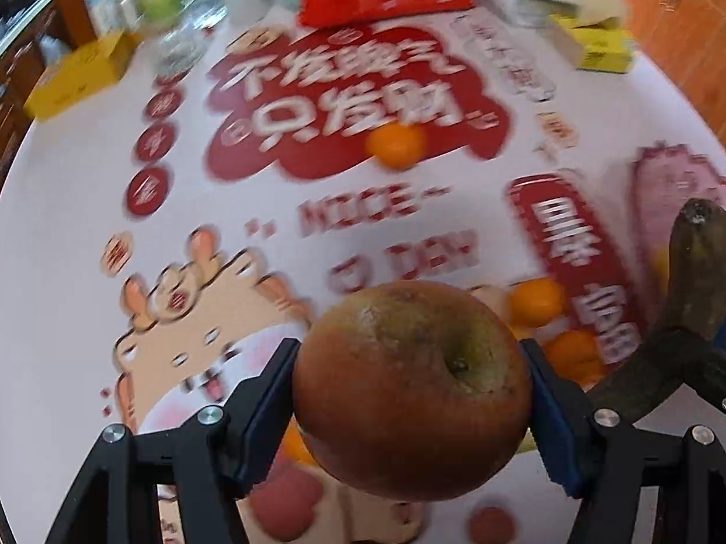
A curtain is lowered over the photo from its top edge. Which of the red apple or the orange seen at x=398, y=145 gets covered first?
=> the orange
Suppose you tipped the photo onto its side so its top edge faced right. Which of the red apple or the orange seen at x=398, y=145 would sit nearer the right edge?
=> the orange
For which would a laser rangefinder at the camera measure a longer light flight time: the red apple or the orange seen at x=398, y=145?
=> the orange
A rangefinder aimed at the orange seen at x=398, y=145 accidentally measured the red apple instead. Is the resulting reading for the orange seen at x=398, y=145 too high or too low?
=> too low
